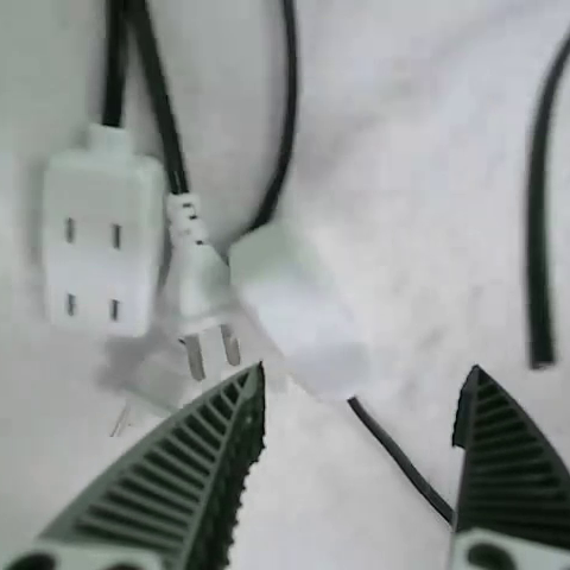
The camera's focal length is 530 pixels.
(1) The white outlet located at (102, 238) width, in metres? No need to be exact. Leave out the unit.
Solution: 0.03
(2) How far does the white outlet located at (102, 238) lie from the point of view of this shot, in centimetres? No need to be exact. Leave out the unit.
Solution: 15
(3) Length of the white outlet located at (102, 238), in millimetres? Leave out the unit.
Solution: 58
